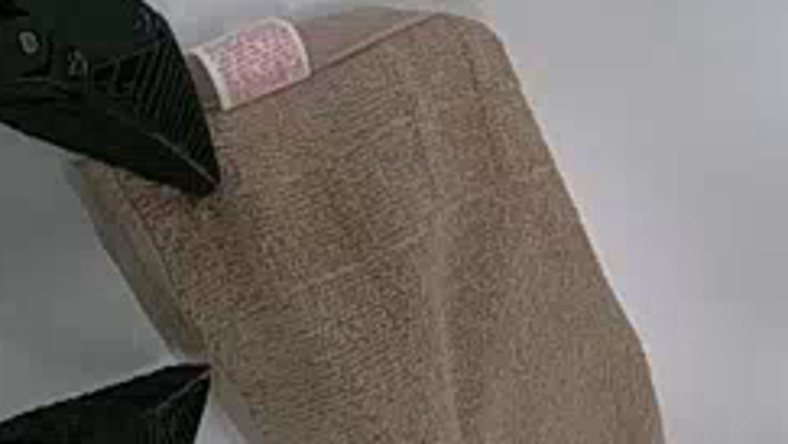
Not the length, the width: how wide is the small tag? In centimetres, please. Just the number.
=> 1.8
I'm curious how long the small tag is. In centimetres, please. Just the number.
=> 2.7
In this picture, how far from the camera is the cloth? In centimetres, please. Just the number.
=> 21.3
Report the point-to-point distance between the small tag at pixel (254, 59) and the cloth at pixel (384, 290). In centimetres, please. Just the number.
=> 7.5
Where along the depth axis is the small tag, counting from the camera? In centimetres, please. Just the number.
=> 19.1
